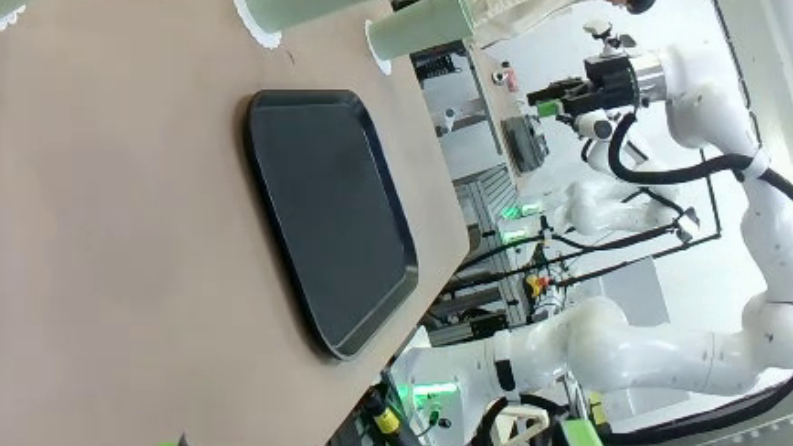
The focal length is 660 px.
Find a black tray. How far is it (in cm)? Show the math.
Location: (313, 145)
Opposite edges: (293, 92), (376, 329)
Size in the image = sqrt((376 - 293)^2 + (329 - 92)^2) = 251 px
Physical size: about 27.4 cm
Depth = focal length * physical size / size in the image = 660 * 27.4 / 251 = 72.0 cm
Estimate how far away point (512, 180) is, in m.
2.386
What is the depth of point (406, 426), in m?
0.944
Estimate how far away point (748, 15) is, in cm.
430.2
